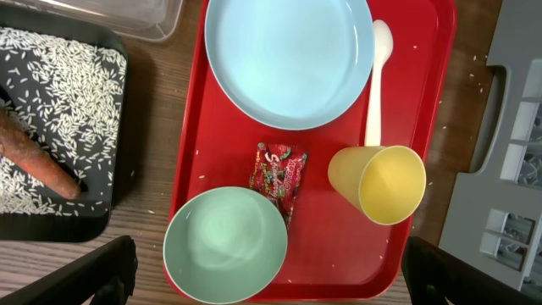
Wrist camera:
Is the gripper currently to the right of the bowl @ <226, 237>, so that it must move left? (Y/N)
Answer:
Y.
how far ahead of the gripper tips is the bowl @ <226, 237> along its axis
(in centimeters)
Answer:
16.4 cm.
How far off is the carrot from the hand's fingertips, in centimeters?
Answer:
25.5 cm.
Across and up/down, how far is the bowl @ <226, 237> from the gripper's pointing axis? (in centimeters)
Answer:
5.0 cm to the left, 14.8 cm down.
